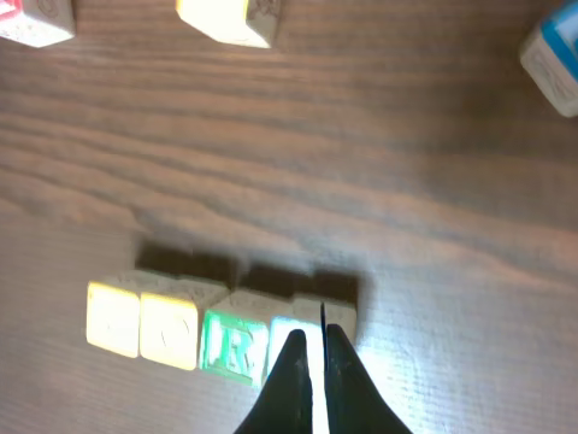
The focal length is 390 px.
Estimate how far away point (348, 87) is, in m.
0.17
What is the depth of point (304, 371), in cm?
7.2
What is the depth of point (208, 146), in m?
0.19
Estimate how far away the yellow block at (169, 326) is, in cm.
17.8
